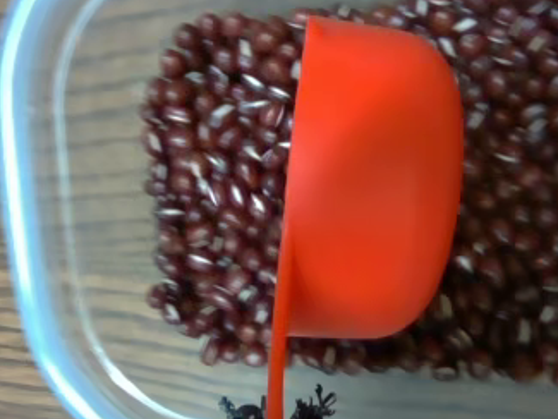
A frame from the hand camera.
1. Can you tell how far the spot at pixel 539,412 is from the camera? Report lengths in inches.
Its depth is about 6.4 in.
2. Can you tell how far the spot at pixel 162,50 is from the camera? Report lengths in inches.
Its depth is about 7.1 in.
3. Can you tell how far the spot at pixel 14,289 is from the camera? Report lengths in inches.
Its depth is about 8.0 in.
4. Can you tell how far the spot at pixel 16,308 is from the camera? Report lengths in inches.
Its depth is about 8.1 in.
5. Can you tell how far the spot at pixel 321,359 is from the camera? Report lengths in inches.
Its depth is about 5.3 in.
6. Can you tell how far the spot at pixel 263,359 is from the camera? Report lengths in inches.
Its depth is about 5.5 in.
